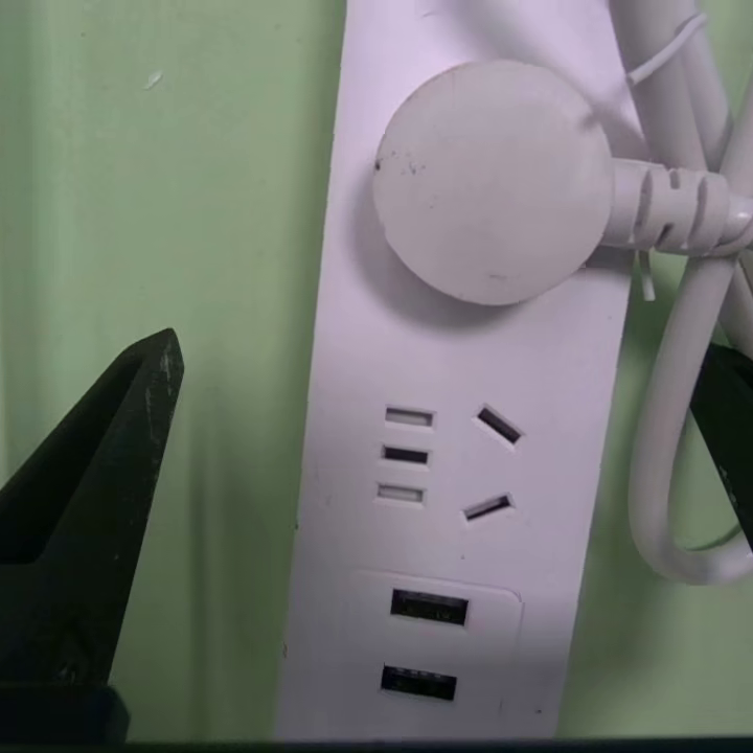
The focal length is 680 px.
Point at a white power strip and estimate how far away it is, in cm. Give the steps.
Pixel: (461, 388)
Edges: (313, 357), (613, 386)
Apparent size = √((613 − 313)² + (386 − 357)²) = 301 px
Real size ≈ 4.7 cm
Distance from the camera = focal length × real size / apparent size = 680 × 4.7 / 301 = 10.6 cm
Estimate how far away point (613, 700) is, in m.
0.142
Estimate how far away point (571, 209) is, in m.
0.086
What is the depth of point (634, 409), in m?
0.134
